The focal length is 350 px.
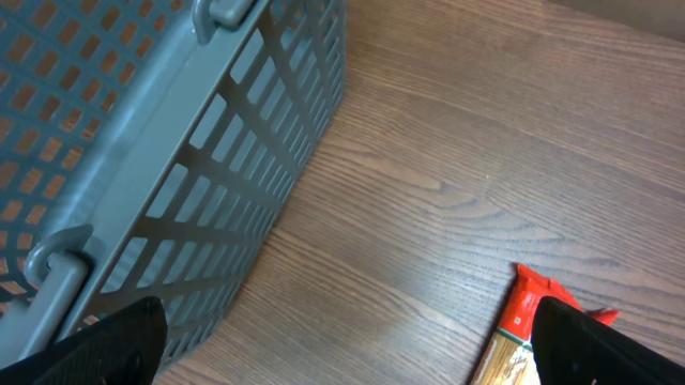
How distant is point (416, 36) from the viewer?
1.352ft

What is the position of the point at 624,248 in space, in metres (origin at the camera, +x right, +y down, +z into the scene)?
(0.278, 0.055, 0.341)

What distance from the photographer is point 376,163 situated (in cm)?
38.7

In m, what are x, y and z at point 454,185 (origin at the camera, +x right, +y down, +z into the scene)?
(0.118, -0.009, 0.372)

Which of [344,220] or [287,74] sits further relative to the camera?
[344,220]

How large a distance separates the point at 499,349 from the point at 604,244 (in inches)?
5.99

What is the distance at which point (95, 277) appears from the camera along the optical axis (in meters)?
0.125

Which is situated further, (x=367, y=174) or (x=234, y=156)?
(x=367, y=174)

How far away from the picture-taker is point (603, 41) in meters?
0.386

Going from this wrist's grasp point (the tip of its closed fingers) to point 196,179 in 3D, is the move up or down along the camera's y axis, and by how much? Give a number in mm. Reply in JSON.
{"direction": "up", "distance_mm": 41}

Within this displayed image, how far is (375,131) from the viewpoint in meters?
0.394

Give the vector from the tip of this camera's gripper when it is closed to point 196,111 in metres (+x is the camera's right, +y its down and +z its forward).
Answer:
(-0.057, -0.066, 0.040)

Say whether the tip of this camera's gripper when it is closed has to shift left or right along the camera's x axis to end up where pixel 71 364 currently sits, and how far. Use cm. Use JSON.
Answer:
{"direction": "left", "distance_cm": 5.0}

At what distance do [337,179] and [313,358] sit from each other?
0.623 ft

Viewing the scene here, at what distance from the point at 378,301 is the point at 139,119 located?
1.090 feet

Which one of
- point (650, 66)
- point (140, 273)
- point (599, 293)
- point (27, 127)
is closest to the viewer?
point (140, 273)

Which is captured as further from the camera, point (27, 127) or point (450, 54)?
point (450, 54)

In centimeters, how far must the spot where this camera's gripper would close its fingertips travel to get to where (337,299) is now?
27.8

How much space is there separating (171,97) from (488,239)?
1.052 ft

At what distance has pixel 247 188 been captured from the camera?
9.62 inches

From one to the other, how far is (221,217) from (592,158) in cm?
37.1

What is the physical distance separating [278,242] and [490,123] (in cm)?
26.7

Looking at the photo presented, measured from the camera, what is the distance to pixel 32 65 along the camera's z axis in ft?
0.937

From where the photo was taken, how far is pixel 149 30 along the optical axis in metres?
0.372

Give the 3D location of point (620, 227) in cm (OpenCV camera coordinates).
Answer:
(27.7, 3.4, 34.6)

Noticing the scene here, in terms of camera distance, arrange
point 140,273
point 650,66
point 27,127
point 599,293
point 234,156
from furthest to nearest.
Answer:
point 650,66 > point 599,293 > point 27,127 > point 234,156 > point 140,273

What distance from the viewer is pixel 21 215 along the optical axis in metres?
0.327
